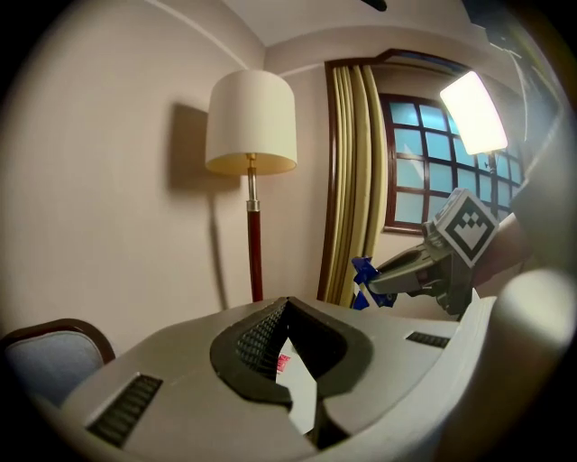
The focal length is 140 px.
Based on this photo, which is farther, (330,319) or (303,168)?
(303,168)

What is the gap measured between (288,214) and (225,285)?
0.653 meters

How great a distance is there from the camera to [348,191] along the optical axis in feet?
2.522

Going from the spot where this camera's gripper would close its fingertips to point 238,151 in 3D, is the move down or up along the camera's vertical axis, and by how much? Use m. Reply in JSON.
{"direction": "up", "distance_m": 0.309}

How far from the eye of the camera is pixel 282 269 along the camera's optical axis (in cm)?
99.1

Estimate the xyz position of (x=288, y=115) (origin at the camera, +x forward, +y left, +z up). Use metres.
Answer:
(0.468, -0.015, 0.461)

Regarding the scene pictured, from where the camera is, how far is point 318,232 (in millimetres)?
836

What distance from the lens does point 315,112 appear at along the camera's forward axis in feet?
2.374

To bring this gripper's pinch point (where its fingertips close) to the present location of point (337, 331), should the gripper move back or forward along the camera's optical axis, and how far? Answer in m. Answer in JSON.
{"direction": "back", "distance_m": 0.058}

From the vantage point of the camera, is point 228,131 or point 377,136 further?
point 377,136

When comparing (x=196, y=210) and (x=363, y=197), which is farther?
(x=363, y=197)

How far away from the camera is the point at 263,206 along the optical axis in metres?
0.984

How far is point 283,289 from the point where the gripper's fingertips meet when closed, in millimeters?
999

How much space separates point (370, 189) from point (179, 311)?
1254 millimetres

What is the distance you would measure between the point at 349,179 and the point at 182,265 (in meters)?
1.035

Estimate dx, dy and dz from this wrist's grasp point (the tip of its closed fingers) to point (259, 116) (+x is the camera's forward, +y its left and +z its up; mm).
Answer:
(282, 95, 439)

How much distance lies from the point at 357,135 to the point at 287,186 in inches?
22.12

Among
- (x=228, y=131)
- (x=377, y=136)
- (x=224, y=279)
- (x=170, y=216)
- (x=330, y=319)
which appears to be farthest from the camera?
(x=224, y=279)

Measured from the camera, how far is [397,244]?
85.3cm

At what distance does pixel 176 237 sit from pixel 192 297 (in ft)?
1.140

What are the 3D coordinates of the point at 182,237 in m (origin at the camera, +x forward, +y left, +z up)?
(0.572, 0.493, -0.047)

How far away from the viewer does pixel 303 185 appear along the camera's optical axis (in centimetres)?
83.7

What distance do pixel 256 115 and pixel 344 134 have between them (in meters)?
0.597

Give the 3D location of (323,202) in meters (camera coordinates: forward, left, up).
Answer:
(0.800, -0.234, 0.154)

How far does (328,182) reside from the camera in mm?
754

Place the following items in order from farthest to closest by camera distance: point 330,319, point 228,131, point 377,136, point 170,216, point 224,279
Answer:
1. point 224,279
2. point 377,136
3. point 170,216
4. point 228,131
5. point 330,319

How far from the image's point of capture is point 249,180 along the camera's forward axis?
606 mm
